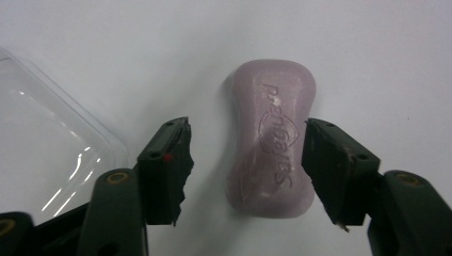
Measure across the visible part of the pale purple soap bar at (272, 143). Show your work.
Physical size ≈ 9.1 cm
Opposite edges: (268, 217), (278, 59)
Size in the image = sqrt((278 - 268)^2 + (217 - 59)^2) = 158 px
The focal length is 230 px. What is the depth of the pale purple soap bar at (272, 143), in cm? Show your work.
Distance = focal length * physical size / size in the image = 230 * 9.1 / 158 = 13.2 cm
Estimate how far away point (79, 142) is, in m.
0.16
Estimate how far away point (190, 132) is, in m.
0.11
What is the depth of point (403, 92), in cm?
16.1
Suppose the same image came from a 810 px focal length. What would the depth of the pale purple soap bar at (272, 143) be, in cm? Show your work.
Distance = focal length * physical size / size in the image = 810 * 9.1 / 158 = 46.7 cm
